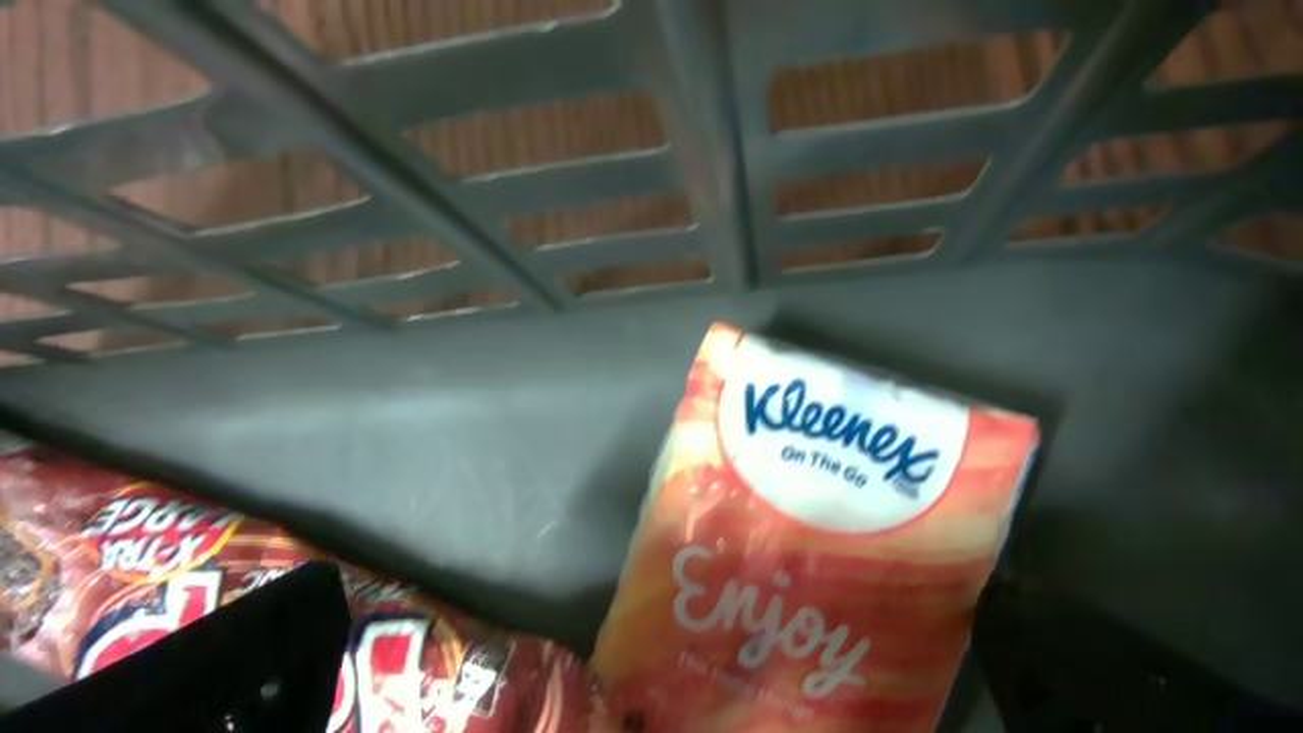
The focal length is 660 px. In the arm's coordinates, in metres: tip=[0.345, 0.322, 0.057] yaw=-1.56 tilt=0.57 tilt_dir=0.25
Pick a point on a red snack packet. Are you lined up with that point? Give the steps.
Red snack packet: at (129, 556)
Spot straight below the gripper: (660, 584)
Offset right in the image ≈ -0.110 m
Offset up in the image ≈ -0.003 m
Image right, in the arm's axes = (cos(yaw), sin(yaw)) = (cos(-1.56), sin(-1.56)) = (0.011, -1.000)
Image up, in the arm's axes = (-sin(yaw), cos(yaw)) = (1.000, 0.011)
Move = offset right · image right + offset up · image up = -0.110 · (0.011, -1.000) + (-0.003) · (1.000, 0.011) = (-0.004, 0.110) m
Target = tip + move = (0.345, 0.322) + (-0.004, 0.110) = (0.341, 0.432) m
Distance to move = √((-0.004)² + 0.110²) = 0.110 m
Lined up (within 0.02 m)? 0.110 ≥ 0.02, so no
